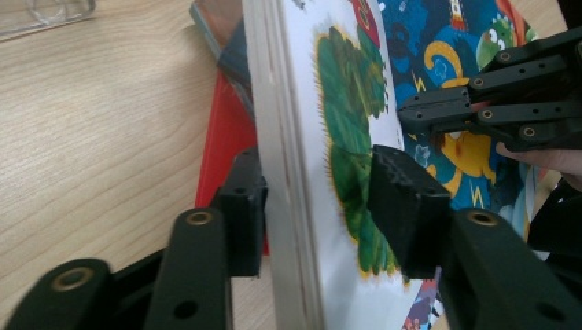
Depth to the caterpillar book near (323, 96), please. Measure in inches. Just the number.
3.6
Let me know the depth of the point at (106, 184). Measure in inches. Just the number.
5.9
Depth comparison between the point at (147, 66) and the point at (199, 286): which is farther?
point at (147, 66)
